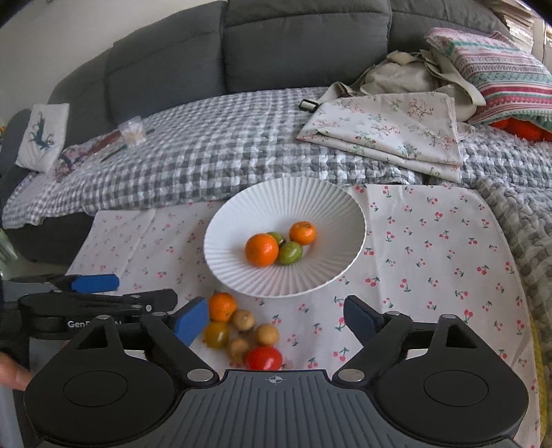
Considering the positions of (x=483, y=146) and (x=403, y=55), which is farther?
(x=403, y=55)

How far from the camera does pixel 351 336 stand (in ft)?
0.843

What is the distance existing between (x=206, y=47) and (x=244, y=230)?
799 mm

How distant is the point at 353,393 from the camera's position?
0.050 meters

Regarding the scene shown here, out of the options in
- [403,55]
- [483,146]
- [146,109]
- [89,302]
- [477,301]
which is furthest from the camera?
[146,109]

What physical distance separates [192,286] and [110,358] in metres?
0.294

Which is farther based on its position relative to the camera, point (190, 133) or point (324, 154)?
point (190, 133)

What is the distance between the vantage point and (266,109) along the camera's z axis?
0.633 meters

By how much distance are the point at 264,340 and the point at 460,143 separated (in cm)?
48.3

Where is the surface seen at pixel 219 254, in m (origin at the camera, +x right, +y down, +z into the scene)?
(-0.075, 0.022, 0.330)

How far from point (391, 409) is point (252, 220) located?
1.160ft

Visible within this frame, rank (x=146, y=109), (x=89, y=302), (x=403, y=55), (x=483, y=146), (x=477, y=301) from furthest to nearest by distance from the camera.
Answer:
(x=146, y=109) → (x=403, y=55) → (x=483, y=146) → (x=477, y=301) → (x=89, y=302)

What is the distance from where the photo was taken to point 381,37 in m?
0.584

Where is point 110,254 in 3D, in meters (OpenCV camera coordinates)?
(-0.322, 0.032, 0.425)

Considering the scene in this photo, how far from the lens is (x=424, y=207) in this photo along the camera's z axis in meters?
0.344

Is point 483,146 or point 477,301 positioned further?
point 483,146

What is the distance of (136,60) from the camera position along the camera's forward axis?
77.2cm

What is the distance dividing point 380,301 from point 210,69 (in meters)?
0.920

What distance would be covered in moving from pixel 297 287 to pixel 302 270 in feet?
0.125

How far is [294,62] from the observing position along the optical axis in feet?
2.255

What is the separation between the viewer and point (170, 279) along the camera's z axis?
1.177ft

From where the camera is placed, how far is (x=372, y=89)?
53.0 cm

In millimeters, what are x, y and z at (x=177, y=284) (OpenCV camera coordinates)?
(-144, 67, 349)
